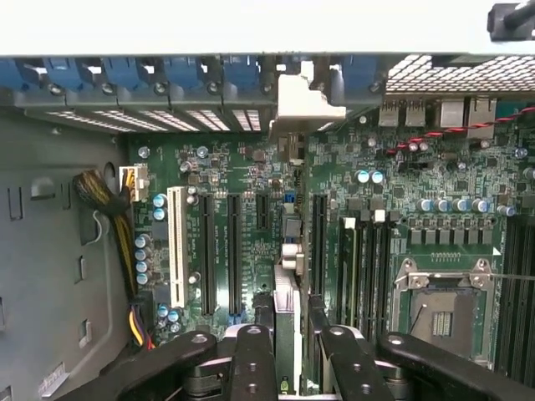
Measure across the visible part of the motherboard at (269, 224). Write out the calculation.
Physical size ~ 28.0 cm
Opposite edges: (135, 214), (518, 243)
Size in pixels = sqrt((518 - 135)**2 + (243 - 214)**2) = 384 px
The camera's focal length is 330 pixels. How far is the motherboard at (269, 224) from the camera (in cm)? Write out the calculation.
Depth = focal length * physical size / size in pixels = 330 * 28.0 / 384 = 24.1 cm
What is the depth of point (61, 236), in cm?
16.8
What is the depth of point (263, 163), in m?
0.23
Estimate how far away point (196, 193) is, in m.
0.23
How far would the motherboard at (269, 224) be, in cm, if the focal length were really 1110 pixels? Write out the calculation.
Depth = focal length * physical size / size in pixels = 1110 * 28.0 / 384 = 80.9 cm
